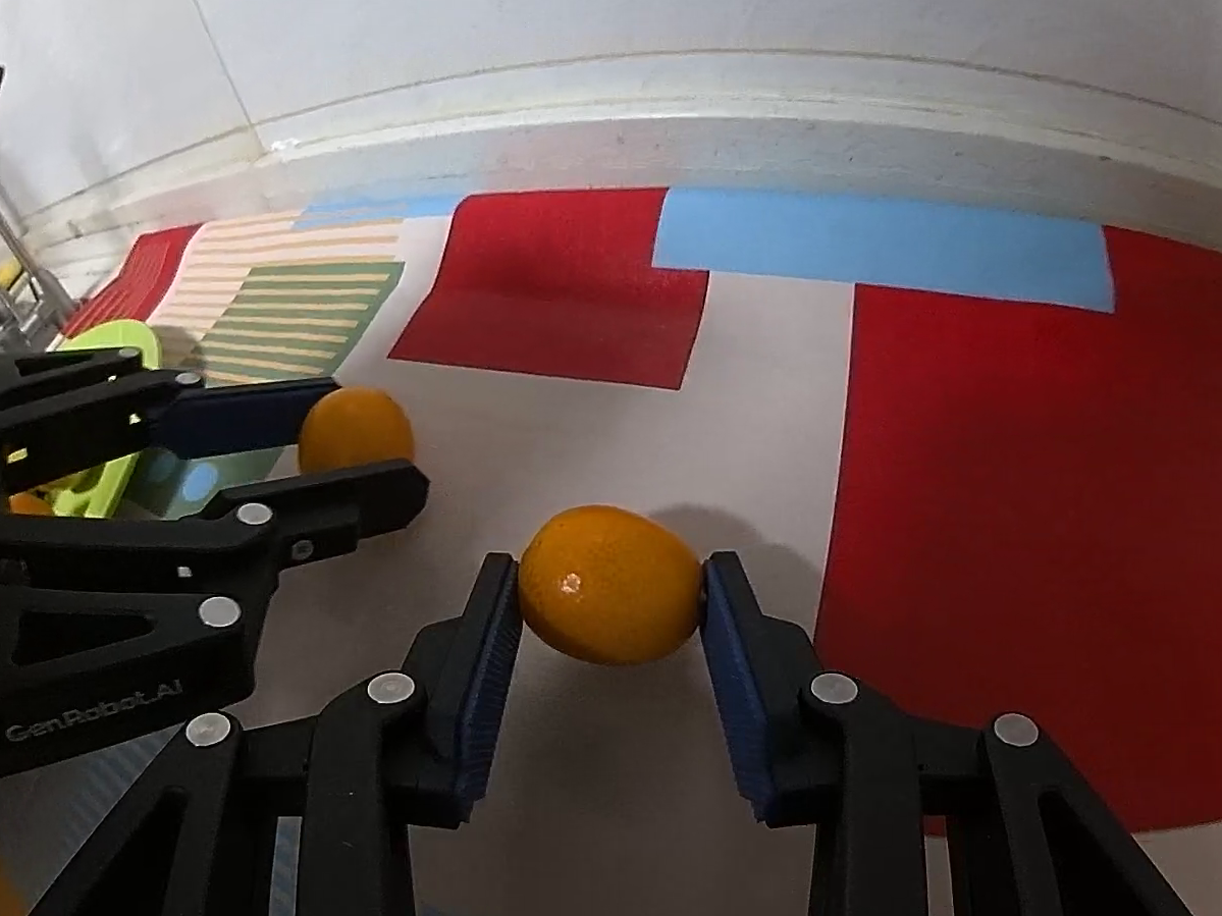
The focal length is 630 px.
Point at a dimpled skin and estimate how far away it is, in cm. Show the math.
Location: (608, 584)
Edge pixels: (519, 584), (699, 584)
Apparent span = 699 − 519 = 180 px
Real span ≈ 3.2 cm
Distance = focal length × real span ÷ apparent span = 630 × 3.2 ÷ 180 = 11.2 cm
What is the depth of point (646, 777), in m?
0.111
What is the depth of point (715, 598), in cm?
10.0
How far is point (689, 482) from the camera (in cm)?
15.7
